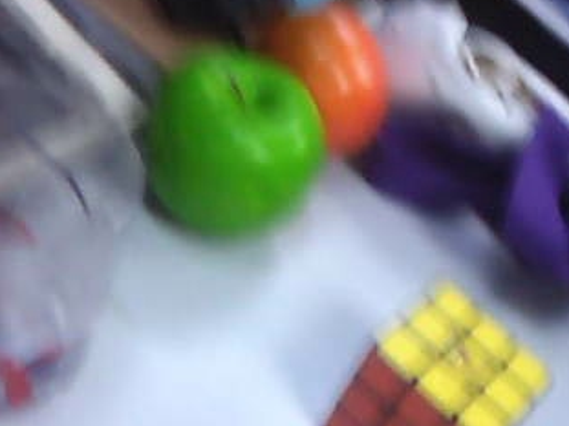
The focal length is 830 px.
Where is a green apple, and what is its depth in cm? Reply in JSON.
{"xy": [235, 130], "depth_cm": 34.5}
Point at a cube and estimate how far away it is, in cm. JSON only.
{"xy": [443, 388], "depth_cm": 28.9}
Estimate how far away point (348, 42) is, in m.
0.412
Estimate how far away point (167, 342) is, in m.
0.327
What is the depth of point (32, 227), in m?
0.251
